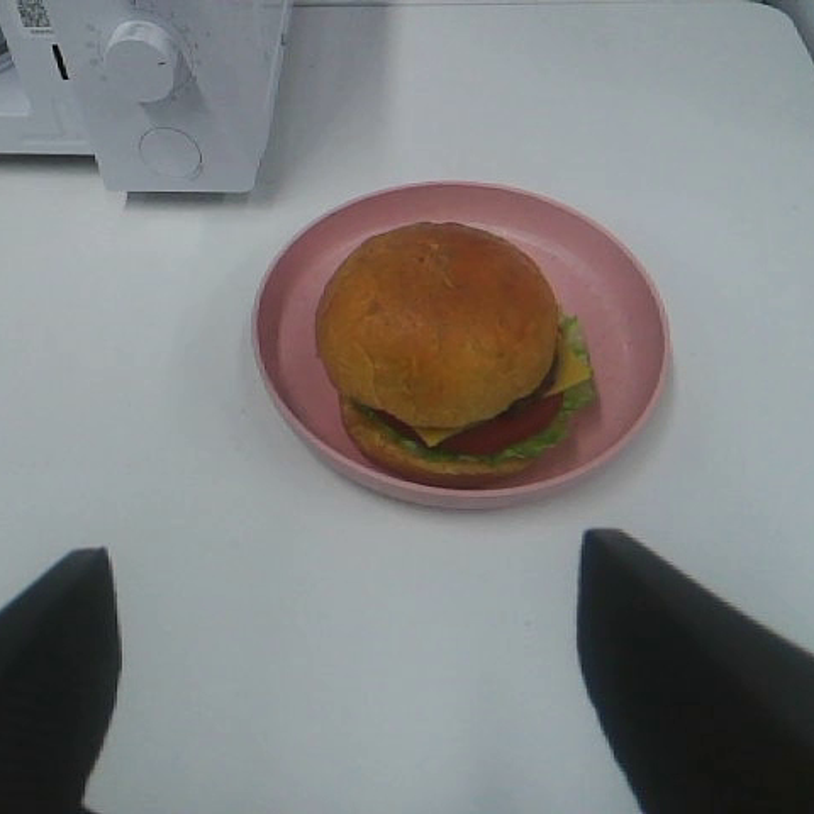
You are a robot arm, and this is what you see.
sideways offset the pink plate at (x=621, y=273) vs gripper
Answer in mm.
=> 159 mm right
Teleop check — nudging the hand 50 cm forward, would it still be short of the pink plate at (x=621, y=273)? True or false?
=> False
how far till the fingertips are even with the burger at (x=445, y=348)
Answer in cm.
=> 21.7 cm
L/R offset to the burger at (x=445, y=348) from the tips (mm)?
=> 49 mm right
